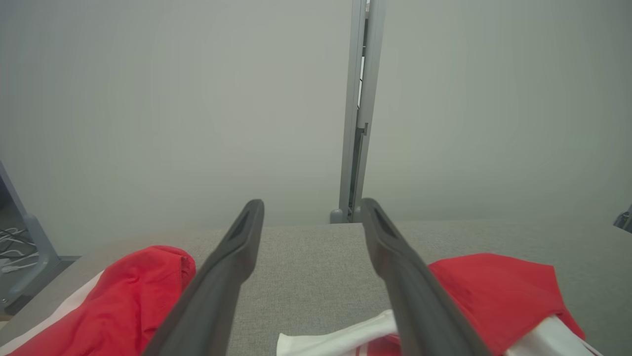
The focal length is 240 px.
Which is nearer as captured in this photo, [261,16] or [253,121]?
[261,16]

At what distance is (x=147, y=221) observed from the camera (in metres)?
0.734

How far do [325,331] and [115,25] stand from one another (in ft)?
2.407

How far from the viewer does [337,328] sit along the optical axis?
0.856 ft

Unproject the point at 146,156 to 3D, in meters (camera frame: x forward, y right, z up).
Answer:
(0.647, -0.457, 0.086)

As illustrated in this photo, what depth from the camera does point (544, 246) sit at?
0.401 meters

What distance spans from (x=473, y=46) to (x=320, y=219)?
609mm

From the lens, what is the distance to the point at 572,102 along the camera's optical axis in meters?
0.642

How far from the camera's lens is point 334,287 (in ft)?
1.028

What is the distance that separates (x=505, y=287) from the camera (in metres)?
0.229

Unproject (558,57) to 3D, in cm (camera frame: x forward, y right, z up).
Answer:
(59.1, 63.0, 34.1)

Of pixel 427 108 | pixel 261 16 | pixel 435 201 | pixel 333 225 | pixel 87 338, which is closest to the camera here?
pixel 87 338

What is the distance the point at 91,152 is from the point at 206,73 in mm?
391

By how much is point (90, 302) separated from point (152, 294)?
0.080 meters

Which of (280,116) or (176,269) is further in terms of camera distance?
(280,116)

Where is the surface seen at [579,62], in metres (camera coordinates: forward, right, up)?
(0.595, 0.700, 0.336)

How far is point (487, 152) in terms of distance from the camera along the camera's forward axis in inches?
27.56

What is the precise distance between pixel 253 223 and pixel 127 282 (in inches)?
11.21

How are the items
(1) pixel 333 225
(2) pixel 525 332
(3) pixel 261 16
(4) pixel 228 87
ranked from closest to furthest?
(2) pixel 525 332
(1) pixel 333 225
(3) pixel 261 16
(4) pixel 228 87

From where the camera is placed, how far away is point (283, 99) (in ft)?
1.986

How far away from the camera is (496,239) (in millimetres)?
423

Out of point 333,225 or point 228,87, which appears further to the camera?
point 228,87

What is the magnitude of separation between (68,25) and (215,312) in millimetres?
796
